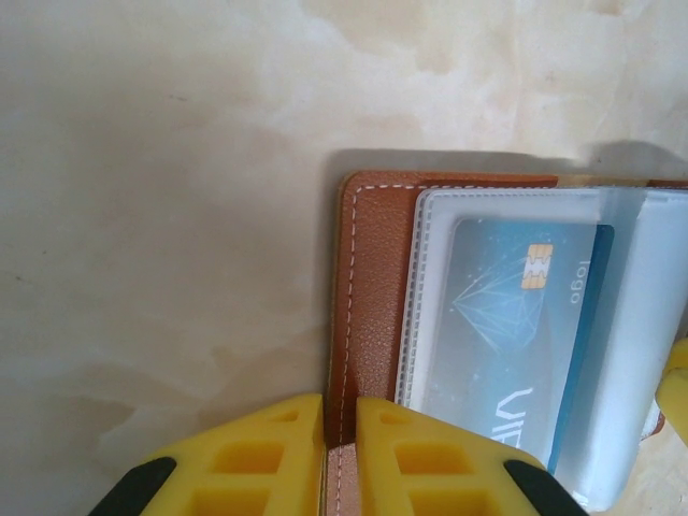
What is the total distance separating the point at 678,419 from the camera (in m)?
0.135

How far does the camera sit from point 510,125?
9.9 centimetres

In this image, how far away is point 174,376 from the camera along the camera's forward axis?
77mm

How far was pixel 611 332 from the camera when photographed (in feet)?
0.375

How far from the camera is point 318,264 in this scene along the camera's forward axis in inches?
3.33

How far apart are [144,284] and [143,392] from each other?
0.066 ft

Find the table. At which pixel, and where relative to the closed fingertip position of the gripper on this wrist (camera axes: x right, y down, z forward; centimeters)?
[161,215], offset (-2.9, -4.2, -2.5)

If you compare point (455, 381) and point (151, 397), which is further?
point (455, 381)

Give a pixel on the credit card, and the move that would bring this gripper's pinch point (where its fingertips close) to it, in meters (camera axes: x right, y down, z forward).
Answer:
[504, 323], offset (0.039, -0.020, 0.007)

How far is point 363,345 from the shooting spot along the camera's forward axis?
0.089 metres

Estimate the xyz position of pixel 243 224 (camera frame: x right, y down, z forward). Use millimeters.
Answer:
(-17, -7, 76)

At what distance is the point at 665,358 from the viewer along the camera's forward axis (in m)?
0.133

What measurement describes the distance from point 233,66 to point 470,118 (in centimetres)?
5.2

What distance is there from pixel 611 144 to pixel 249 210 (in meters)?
0.105

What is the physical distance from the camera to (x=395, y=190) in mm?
83

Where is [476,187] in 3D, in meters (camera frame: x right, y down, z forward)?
(0.030, -0.016, 0.091)

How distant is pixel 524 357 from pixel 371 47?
8.1 centimetres

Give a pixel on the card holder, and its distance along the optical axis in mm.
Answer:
(370,280), 86 mm

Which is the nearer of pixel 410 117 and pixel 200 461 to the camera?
pixel 200 461

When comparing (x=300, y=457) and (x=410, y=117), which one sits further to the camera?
(x=410, y=117)
